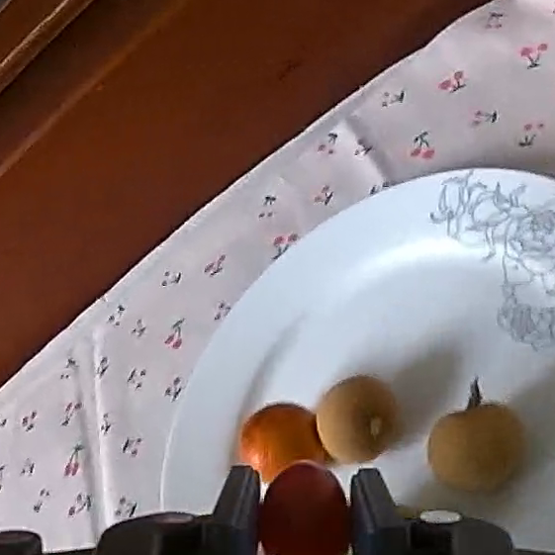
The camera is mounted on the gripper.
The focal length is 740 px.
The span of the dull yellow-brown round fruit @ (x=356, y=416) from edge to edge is 2.9 centimetres.
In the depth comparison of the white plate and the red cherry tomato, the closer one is the red cherry tomato.
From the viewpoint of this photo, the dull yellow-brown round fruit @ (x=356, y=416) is 24.3 centimetres away.
